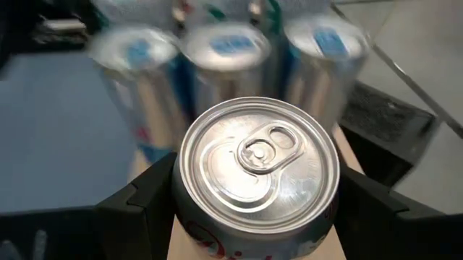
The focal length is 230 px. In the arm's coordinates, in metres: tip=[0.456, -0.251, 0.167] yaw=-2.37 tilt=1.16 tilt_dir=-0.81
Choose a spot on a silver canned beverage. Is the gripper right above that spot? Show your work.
Silver canned beverage: at (257, 170)
Where the gripper would land: (255, 170)
Gap right in the image ≈ -0.002 m
Gap up in the image ≈ -0.016 m
Image right, in the arm's axes = (cos(yaw), sin(yaw)) = (cos(-2.37), sin(-2.37)) = (-0.717, -0.697)
Image up, in the arm's axes = (-sin(yaw), cos(yaw)) = (0.697, -0.717)
Move = gap right × image right + gap up × image up = -0.002 × (-0.717, -0.697) + (-0.016) × (0.697, -0.717) = (-0.010, 0.013) m
Target = tip + move = (0.456, -0.251) + (-0.010, 0.013) = (0.446, -0.238) m
Distance to move = √((-0.010)² + 0.013²) = 0.016 m
Lined up (within 0.02 m)? 0.016 < 0.02, so yes
